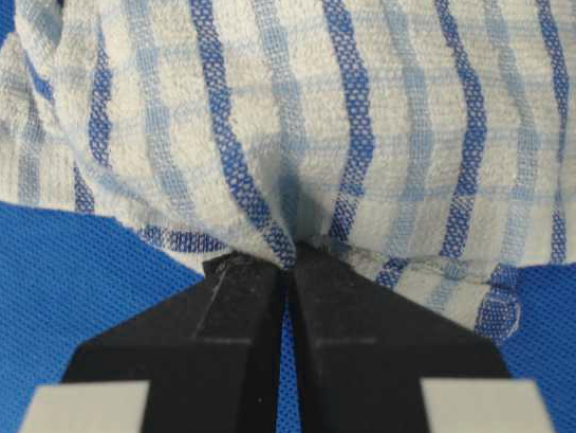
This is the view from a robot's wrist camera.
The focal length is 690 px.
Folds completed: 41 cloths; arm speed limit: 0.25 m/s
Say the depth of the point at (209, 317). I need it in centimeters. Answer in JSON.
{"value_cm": 9.9}
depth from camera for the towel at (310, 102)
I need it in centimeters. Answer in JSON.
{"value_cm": 12.8}
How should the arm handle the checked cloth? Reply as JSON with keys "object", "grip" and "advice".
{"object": "checked cloth", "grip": "pinch a fold", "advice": "lift slowly and keep it from snagging"}
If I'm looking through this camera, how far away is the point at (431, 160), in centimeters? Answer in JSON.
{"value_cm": 13.6}
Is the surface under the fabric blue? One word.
Yes
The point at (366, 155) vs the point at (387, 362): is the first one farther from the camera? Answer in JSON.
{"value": true}
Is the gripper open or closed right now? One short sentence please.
The gripper is closed, with its fingers together.
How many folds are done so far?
41 cloths folded
